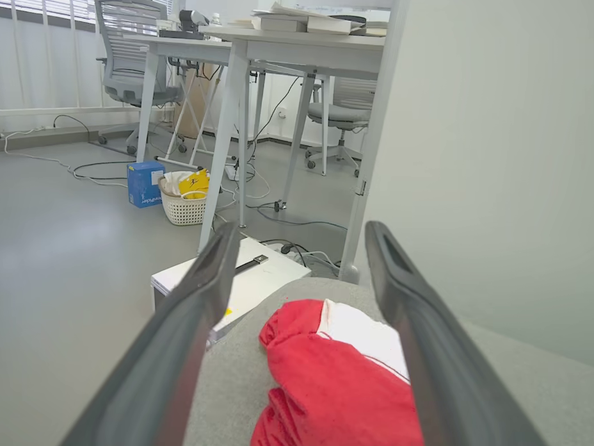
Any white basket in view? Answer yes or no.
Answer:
yes
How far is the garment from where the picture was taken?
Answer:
The distance between the lens and the garment is 241 mm.
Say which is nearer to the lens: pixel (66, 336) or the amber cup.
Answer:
The camera can't see the amber cup from here.
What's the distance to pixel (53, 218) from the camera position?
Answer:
From the lens, pixel (53, 218) is about 1363 mm away.
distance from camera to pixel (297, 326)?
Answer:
Pixel (297, 326) appears at a camera distance of 301 mm.
